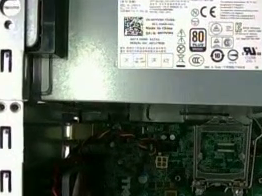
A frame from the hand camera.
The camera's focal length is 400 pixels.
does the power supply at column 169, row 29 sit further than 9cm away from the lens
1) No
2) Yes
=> 2
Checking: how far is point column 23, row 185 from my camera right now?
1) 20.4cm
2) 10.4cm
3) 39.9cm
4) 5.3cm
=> 1
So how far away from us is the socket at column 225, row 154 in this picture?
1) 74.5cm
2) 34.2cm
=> 2
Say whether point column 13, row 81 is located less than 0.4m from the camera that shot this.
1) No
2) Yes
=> 2
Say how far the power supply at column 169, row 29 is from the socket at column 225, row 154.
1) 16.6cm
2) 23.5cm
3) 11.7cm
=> 1
